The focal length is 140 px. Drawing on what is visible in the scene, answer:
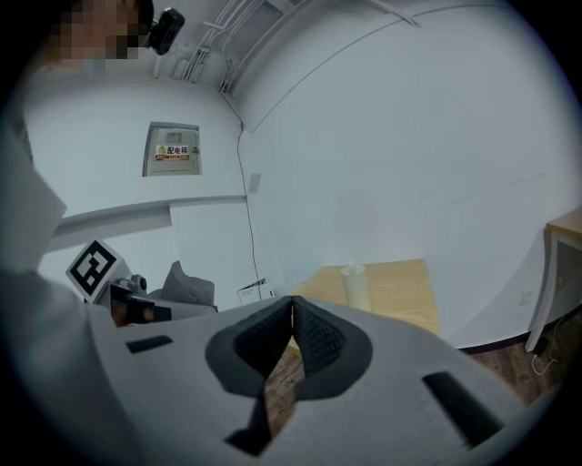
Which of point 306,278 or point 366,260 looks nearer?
point 366,260

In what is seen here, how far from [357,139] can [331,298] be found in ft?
2.639

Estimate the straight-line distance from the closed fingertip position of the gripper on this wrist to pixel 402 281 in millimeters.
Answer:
560

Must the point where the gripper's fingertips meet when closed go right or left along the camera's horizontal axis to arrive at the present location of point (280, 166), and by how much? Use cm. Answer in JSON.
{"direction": "left", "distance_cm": 8.2}

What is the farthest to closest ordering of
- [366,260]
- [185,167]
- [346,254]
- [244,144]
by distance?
1. [244,144]
2. [185,167]
3. [346,254]
4. [366,260]

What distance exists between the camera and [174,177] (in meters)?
0.816

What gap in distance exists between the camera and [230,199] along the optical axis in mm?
1167

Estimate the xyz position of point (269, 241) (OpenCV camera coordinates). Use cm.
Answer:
(-20.7, 12.2, 127.5)

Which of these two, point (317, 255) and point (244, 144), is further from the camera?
point (244, 144)

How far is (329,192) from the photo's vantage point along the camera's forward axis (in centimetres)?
81.0

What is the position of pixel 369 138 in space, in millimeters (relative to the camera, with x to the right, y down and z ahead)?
(410, -473, 588)

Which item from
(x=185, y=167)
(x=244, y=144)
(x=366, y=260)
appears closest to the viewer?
(x=366, y=260)

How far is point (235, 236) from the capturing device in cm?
114.2

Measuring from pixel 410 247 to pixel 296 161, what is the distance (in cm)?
88.1

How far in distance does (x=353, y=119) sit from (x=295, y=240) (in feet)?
2.955

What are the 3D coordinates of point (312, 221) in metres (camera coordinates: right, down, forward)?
(0.143, -0.049, 0.933)

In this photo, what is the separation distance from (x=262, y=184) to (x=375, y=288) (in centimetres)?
117.0

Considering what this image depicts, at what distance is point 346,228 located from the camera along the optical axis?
0.778 m

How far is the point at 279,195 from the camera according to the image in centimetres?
110.0

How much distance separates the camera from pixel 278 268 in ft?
4.170

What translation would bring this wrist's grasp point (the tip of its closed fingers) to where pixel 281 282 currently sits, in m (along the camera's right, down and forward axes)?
(-0.092, 0.473, 1.177)

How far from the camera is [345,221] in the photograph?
2.544 ft

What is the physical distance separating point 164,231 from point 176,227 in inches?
4.87

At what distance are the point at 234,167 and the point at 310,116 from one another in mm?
813

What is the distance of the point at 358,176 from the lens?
0.674m

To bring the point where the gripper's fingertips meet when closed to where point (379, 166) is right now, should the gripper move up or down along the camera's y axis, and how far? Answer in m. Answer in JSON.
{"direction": "up", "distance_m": 0.370}
